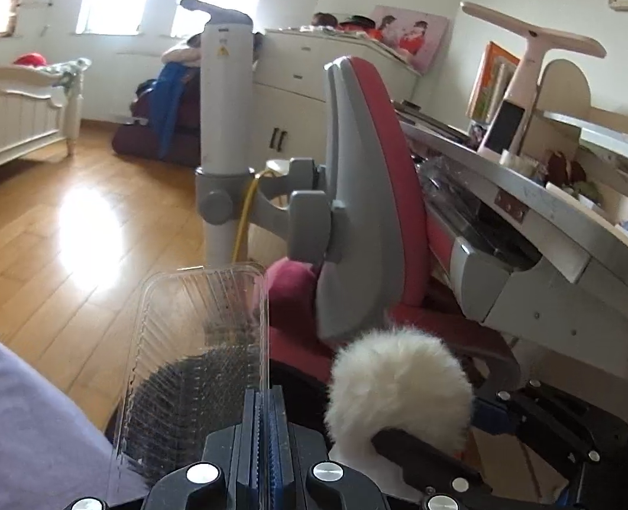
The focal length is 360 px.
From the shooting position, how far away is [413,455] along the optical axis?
0.129 metres

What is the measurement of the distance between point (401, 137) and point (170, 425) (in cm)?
33.0

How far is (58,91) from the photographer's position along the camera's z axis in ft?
5.535

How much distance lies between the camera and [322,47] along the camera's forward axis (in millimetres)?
1834

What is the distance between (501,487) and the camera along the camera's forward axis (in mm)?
573

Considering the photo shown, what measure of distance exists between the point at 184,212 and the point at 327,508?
1762mm

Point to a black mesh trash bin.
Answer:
(190, 394)

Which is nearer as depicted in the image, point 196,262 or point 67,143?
point 196,262

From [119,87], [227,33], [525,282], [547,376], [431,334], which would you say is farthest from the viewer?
[119,87]

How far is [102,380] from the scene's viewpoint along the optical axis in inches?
28.59

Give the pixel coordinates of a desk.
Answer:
(550, 228)

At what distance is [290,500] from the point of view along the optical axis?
0.065 meters

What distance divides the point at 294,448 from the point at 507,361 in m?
0.390

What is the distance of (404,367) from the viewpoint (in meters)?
0.149

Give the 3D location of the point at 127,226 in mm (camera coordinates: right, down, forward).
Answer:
(-787, -147, 1423)

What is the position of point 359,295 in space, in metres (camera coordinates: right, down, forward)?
(0.056, 0.048, 0.438)

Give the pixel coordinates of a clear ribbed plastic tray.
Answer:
(196, 359)

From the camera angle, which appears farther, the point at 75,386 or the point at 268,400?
the point at 75,386

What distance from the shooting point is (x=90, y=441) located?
0.460 ft

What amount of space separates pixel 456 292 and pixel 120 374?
0.800 meters
